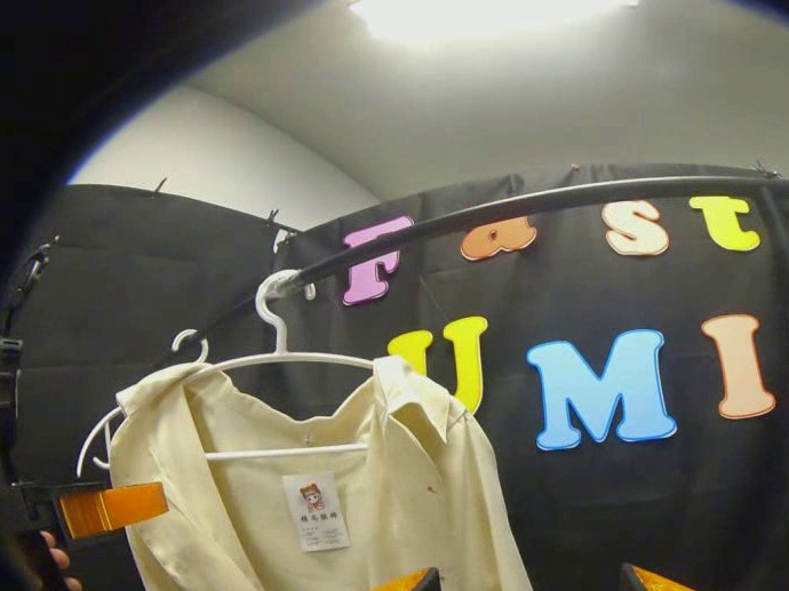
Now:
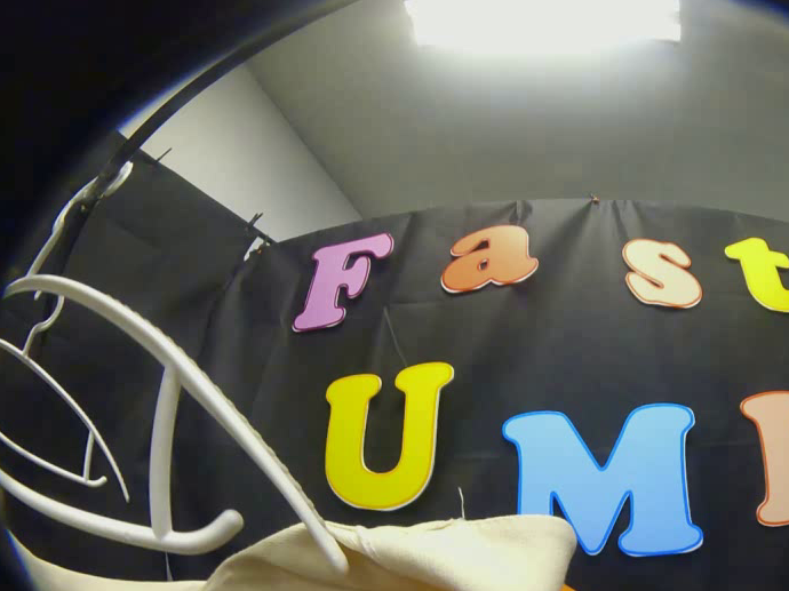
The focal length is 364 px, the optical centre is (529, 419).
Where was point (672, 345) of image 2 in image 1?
[647, 285]
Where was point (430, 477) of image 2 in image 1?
[482, 395]
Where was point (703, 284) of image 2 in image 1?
[670, 233]
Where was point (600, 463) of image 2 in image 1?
[598, 375]
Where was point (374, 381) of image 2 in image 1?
[426, 335]
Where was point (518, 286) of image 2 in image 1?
[523, 250]
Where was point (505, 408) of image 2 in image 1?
[527, 343]
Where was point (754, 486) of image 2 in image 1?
[715, 388]
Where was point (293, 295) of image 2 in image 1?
[335, 275]
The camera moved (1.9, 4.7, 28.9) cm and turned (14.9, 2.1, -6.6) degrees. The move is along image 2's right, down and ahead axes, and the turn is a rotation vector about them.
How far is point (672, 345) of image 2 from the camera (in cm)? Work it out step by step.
Match in image 1: (647, 285)
Lens distortion: too large to triangulate
Depth by eye ≈ 70.9 cm
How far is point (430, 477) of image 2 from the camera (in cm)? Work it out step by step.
Match in image 1: (482, 395)
Lens distortion: too large to triangulate
Depth by eye ≈ 67.4 cm
